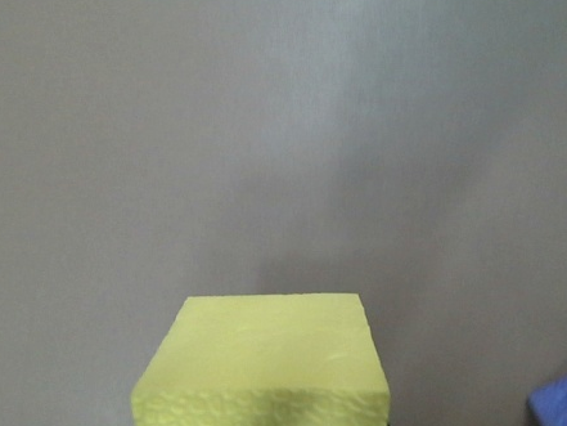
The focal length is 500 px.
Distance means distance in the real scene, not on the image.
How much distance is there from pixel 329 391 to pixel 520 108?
0.723 ft

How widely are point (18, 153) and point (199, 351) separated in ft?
0.75

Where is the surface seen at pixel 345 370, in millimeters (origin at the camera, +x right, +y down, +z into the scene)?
(15, 38, 118)

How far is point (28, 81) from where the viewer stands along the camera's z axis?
29.3cm

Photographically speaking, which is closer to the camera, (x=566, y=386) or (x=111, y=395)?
(x=566, y=386)

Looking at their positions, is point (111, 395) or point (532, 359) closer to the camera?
point (532, 359)

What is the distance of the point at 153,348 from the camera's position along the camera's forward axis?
30.6cm

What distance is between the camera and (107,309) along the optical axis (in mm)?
306

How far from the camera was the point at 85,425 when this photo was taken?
31.7cm

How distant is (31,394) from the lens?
31.8cm

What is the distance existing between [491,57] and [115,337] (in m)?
0.27

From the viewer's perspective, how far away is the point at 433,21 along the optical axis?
0.27m

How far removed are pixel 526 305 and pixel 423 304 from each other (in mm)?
60

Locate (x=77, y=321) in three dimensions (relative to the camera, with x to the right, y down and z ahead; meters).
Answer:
(-0.126, 0.067, 0.309)

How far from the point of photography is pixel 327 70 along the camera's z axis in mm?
276

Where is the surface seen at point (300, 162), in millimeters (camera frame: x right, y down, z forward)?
(10, -28, 283)

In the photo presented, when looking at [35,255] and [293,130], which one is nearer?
[293,130]

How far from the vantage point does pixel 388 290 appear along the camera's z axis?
287 mm

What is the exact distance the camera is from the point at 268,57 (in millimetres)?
278

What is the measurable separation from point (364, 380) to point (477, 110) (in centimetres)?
20.3

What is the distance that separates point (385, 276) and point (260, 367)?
0.18m
